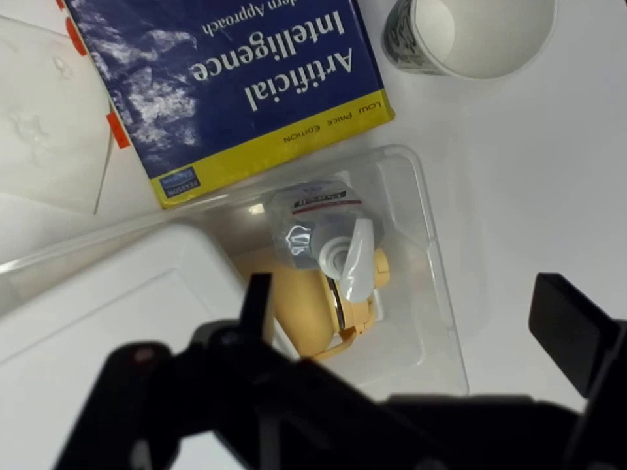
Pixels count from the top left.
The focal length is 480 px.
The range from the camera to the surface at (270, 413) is 92mm.
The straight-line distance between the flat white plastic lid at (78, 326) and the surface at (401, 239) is 265mm.
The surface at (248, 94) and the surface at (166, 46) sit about 62mm from each other.
